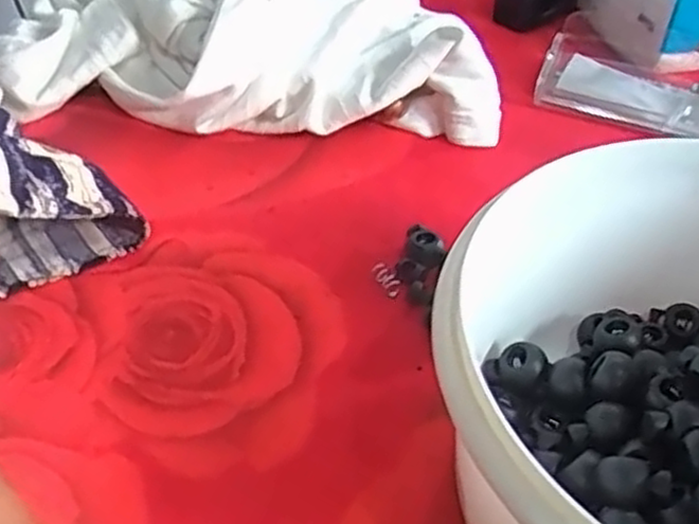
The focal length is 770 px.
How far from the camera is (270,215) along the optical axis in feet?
1.057

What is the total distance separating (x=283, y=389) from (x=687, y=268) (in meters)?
0.145

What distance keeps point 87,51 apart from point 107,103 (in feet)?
0.080

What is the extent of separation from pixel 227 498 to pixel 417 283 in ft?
0.340

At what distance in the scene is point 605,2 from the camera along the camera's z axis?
0.422 meters

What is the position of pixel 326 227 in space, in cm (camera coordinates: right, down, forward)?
(-0.9, -1.4, 31.8)

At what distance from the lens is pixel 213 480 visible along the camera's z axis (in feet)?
0.772

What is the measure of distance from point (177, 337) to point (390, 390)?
0.078m

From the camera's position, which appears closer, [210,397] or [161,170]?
[210,397]

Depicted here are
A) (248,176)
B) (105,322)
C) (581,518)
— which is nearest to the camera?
(581,518)

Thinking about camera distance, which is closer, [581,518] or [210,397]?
[581,518]

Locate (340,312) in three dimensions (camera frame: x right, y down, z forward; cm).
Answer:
(-0.3, 1.9, 28.4)

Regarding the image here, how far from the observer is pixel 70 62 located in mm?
368

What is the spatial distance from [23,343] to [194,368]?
59 millimetres

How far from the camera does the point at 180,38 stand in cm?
36.1

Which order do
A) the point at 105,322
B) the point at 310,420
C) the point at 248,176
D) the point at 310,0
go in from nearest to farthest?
the point at 310,420, the point at 105,322, the point at 248,176, the point at 310,0

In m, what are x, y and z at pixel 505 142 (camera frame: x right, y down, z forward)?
(0.076, -0.058, 0.366)

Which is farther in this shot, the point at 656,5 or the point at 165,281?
the point at 656,5

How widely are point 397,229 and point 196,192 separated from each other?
3.46 inches

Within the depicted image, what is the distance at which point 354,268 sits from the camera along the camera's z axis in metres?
0.301

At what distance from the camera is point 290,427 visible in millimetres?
248

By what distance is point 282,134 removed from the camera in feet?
1.190

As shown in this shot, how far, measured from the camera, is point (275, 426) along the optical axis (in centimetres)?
24.9
